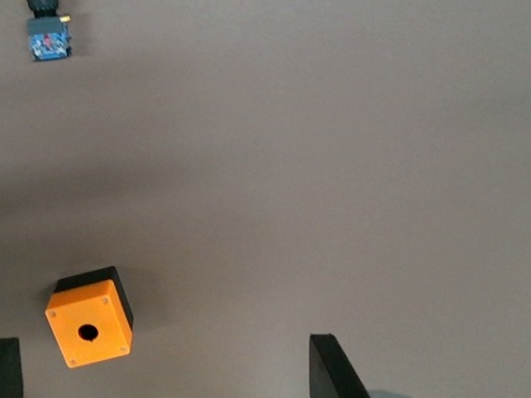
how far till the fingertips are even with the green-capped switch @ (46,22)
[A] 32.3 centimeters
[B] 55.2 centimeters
[A] 32.3 centimeters

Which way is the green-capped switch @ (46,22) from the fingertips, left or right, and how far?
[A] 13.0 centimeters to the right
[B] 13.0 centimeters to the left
[B] 13.0 centimeters to the left

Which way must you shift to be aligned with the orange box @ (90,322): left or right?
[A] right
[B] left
[B] left

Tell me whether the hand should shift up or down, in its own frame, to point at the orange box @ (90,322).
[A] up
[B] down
[B] down

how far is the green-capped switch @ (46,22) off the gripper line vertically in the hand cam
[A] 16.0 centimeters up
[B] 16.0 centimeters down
[A] 16.0 centimeters up

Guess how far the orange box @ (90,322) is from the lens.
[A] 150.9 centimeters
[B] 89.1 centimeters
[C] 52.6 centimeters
[C] 52.6 centimeters

